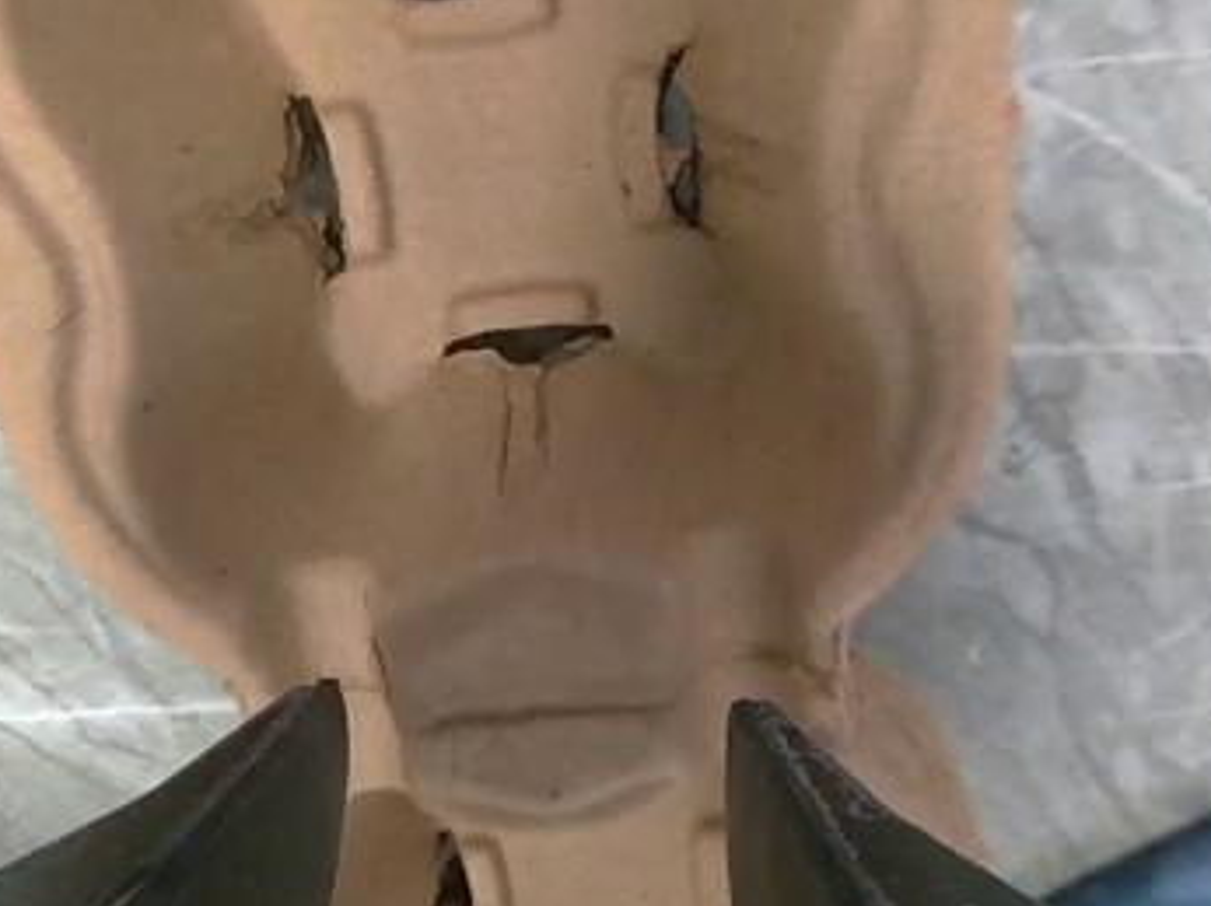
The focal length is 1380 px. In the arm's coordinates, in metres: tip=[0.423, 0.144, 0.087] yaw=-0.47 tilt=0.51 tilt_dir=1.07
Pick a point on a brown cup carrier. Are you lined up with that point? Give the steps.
Brown cup carrier: at (463, 124)
Going straight down, the gripper lands at: (533, 702)
Error right in the picture ≈ -0.008 m
Error up in the picture ≈ 0.061 m
Picture right, in the arm's axes = (cos(yaw), sin(yaw)) = (cos(-0.47), sin(-0.47)) = (0.892, -0.453)
Picture up, in the arm's axes = (-sin(yaw), cos(yaw)) = (0.453, 0.892)
Move = error right × picture right + error up × picture up = -0.008 × (0.892, -0.453) + 0.061 × (0.453, 0.892) = (0.020, 0.058) m
Goal = tip + move = (0.423, 0.144) + (0.020, 0.058) = (0.443, 0.202) m
Length of the move = √(0.020² + 0.058²) = 0.061 m
Lined up (within 0.02 m)? 0.061 ≥ 0.02, so no
